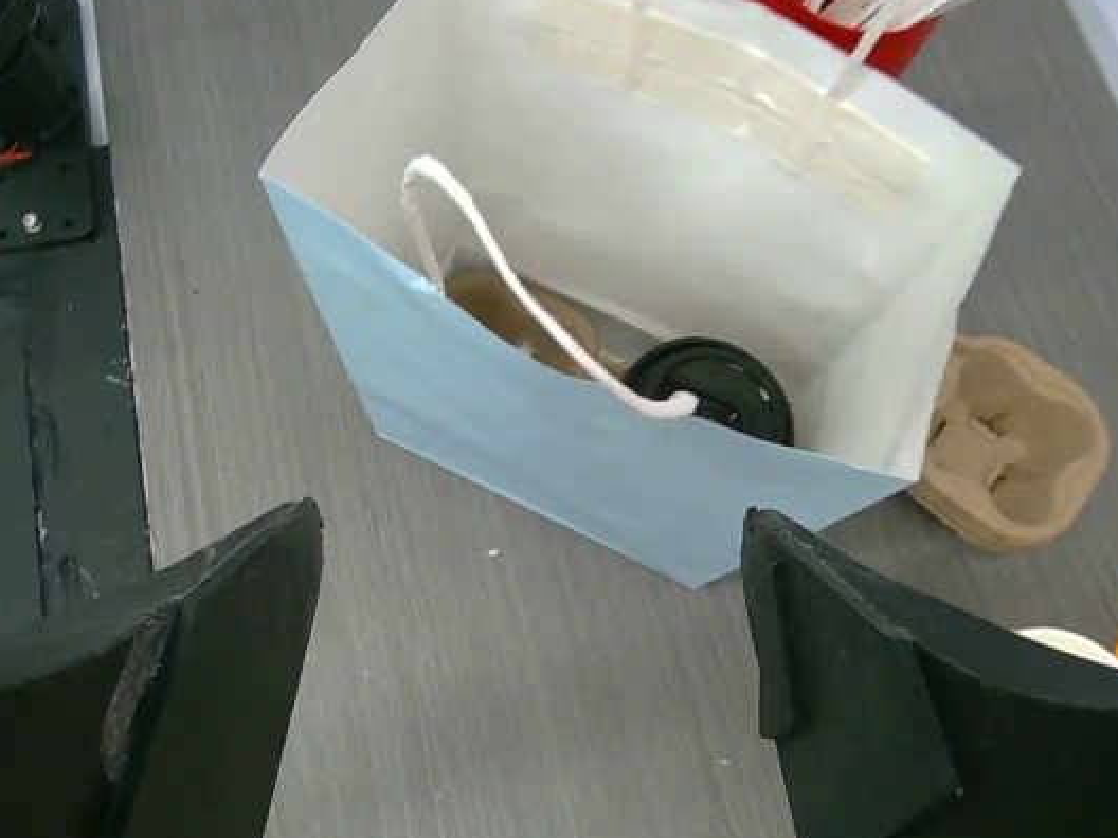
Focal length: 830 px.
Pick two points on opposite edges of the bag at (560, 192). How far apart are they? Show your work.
True span ≈ 20.6 cm
Endpoints: (331, 81), (941, 377)
Apparent span = √((941 − 331)² + (377 − 81)²) = 678 px
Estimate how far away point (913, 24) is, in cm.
41.0
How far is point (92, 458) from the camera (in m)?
0.48
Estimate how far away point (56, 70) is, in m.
0.51
